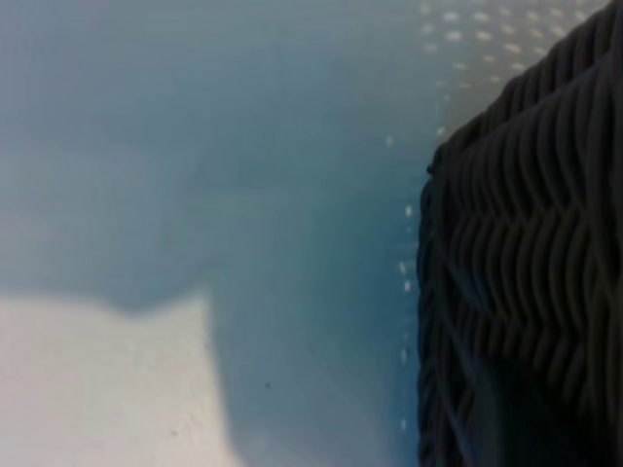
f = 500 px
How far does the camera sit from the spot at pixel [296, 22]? 123 mm
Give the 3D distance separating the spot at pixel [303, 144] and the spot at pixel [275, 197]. 16 mm
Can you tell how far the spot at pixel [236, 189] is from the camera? 125 mm
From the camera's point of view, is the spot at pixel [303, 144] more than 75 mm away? Yes
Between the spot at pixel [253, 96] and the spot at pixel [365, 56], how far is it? 32 mm
